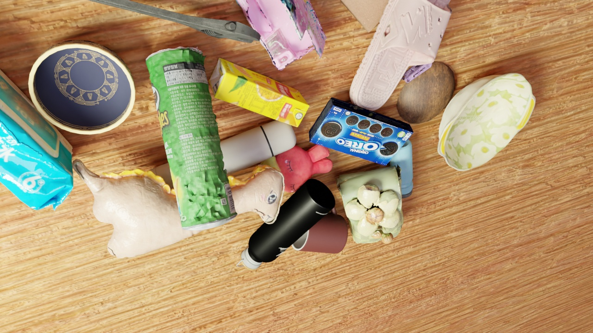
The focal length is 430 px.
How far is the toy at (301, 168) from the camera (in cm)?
70.2
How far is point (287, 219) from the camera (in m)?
0.707
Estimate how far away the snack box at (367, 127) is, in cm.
68.9
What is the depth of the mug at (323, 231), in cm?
77.8
